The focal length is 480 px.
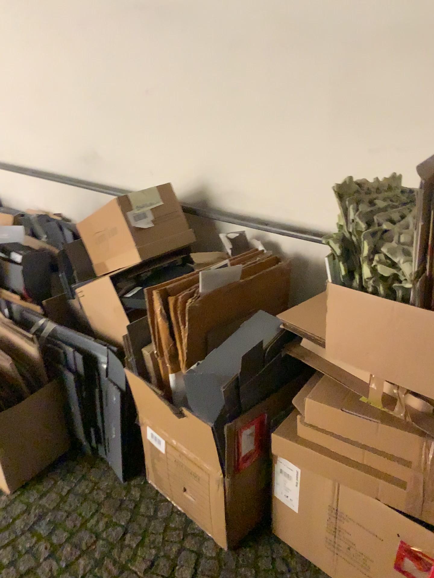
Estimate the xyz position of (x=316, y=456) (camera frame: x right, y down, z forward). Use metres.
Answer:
(0.25, 0.43, 1.19)

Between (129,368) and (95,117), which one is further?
(95,117)

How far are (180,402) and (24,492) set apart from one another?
0.73 metres

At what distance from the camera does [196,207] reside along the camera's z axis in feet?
6.52

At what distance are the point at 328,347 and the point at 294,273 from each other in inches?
23.5

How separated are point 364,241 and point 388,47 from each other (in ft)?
2.12

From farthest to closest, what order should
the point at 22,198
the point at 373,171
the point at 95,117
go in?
1. the point at 22,198
2. the point at 95,117
3. the point at 373,171

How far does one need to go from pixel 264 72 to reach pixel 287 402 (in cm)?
107

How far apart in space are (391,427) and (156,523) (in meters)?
0.94

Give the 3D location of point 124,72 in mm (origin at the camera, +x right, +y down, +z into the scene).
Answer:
(-389, -893, 2027)

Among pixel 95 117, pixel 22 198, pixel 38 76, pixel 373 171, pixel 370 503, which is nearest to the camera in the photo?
pixel 370 503

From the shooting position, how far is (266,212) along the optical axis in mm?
1765

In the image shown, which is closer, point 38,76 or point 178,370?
point 178,370

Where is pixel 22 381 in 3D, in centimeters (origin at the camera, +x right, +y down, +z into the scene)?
(-69, 35, 170)

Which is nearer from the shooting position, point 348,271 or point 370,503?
point 348,271

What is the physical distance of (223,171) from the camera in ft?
6.02

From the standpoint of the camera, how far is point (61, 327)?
191 cm

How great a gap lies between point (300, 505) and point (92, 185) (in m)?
1.80

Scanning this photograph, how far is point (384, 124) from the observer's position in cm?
138

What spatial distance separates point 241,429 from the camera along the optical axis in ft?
4.40

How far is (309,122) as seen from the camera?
153 cm

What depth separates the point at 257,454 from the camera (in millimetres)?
1412

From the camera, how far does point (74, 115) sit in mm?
2357
